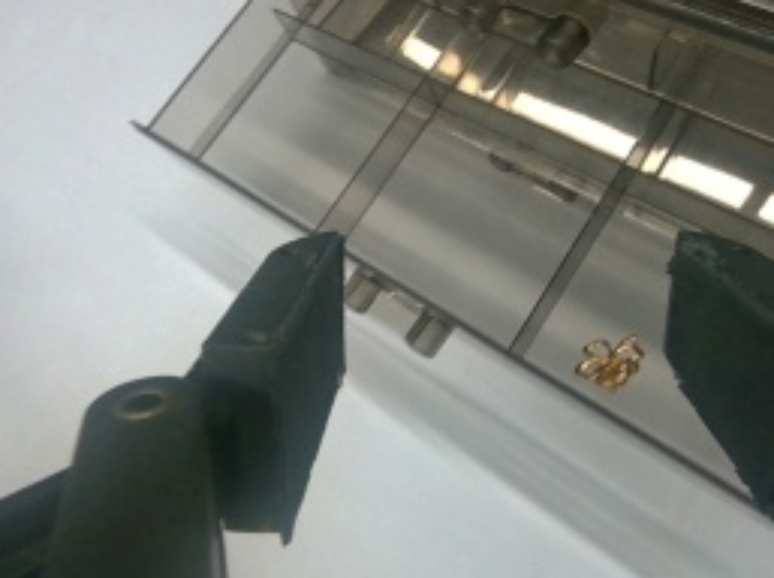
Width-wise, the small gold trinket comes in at 17 mm.
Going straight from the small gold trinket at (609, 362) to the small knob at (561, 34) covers 89 mm.
